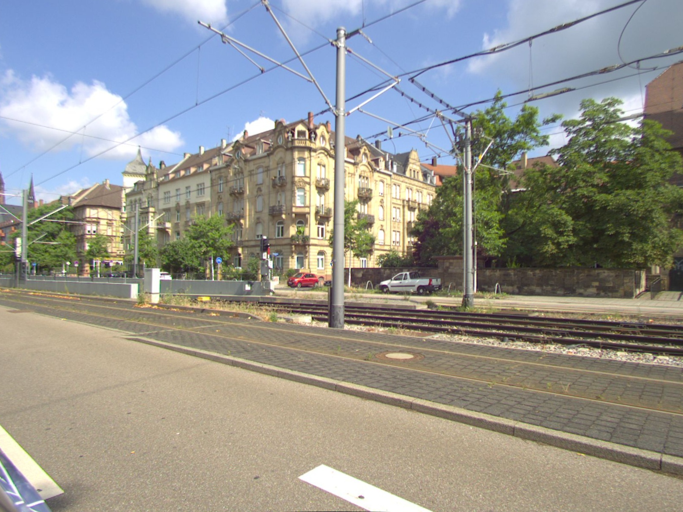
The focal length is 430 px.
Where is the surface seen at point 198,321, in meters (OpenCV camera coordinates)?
(-4.00, 1.77, 11.91)

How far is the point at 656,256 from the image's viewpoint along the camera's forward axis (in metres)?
23.6

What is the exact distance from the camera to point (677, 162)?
78.8ft

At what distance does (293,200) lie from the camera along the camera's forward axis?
50.9 m

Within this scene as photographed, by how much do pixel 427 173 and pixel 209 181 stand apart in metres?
38.1

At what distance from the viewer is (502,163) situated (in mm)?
30639

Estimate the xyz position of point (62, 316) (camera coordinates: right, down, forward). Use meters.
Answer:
(-8.49, 1.80, 12.89)

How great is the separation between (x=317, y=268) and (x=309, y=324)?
40.9 metres

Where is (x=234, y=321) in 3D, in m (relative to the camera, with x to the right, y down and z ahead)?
(-2.98, 1.76, 11.88)

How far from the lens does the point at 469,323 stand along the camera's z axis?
524 inches

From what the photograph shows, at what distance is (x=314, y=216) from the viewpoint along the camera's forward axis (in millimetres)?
52245

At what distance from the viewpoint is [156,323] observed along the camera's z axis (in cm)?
1107

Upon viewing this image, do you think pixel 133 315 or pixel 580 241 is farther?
pixel 580 241

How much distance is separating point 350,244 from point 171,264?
3301cm

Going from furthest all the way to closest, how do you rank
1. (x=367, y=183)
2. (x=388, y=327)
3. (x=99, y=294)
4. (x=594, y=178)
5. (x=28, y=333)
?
(x=367, y=183)
(x=594, y=178)
(x=99, y=294)
(x=388, y=327)
(x=28, y=333)

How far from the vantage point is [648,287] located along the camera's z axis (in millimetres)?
28990

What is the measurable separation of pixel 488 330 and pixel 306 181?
138 ft

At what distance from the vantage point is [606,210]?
25.7m

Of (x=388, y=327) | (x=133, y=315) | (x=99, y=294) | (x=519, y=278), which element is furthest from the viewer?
(x=519, y=278)

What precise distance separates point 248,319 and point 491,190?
830 inches

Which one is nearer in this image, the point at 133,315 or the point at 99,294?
the point at 133,315

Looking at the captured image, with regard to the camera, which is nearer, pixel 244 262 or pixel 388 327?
pixel 388 327

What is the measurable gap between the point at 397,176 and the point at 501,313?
53.9 m
